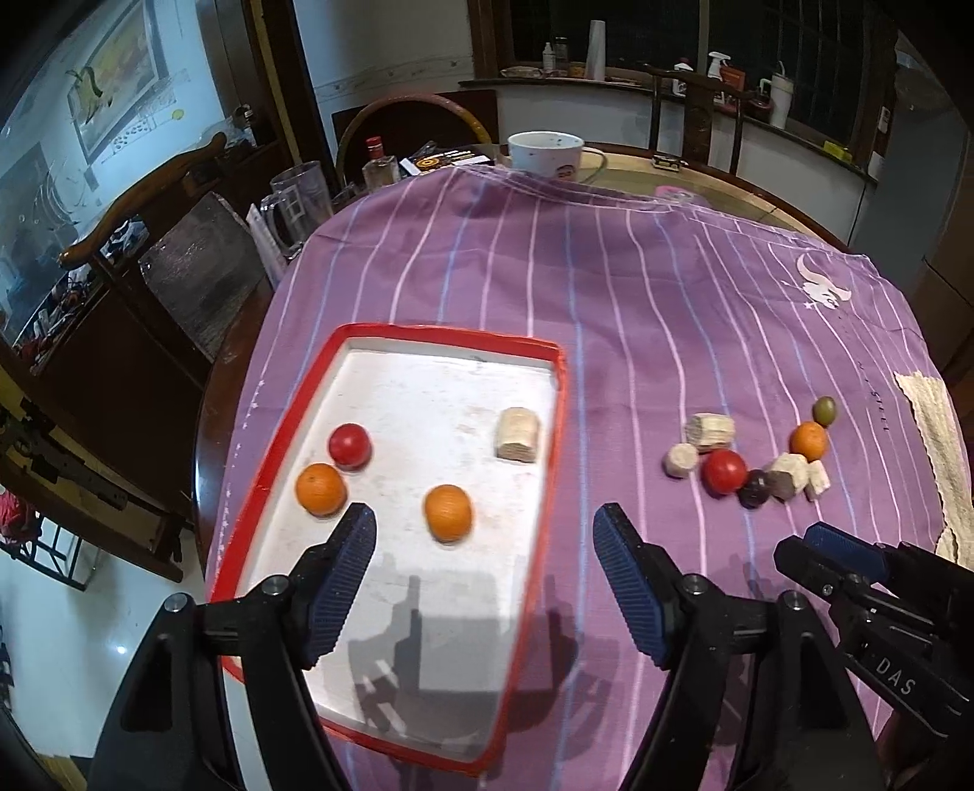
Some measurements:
If a photographer sorted just the white cup and the red fruit at (x=349, y=445) into near and far layers, would the white cup go in the foreground or the background?
a: the background
b: the foreground
Answer: a
If y coordinates were measured upward from the bottom edge of the photo, which of the red fruit at (x=349, y=445) or the white cup would have the larger y?
a: the white cup
b: the red fruit
Answer: a
If the photo were a map with north at the top, would the beige chunk be north of the white cup?
a: yes
b: no
Answer: b
If a cloth were dragged sideways across the view toward the left, which would be the final one it met, the white cup or the small bottle at (x=379, y=168)?
a: the small bottle
b: the white cup
Answer: a
Sweeping your eyes across this photo in one direction, from which side, right or left, should you start so that the red fruit at (x=349, y=445) is seen before the beige chunk?
a: left
b: right
Answer: a
Suppose the robot picks up the small bottle at (x=379, y=168), then the white cup. Which way does its hand move between the picks, right or left?
a: left
b: right
Answer: b
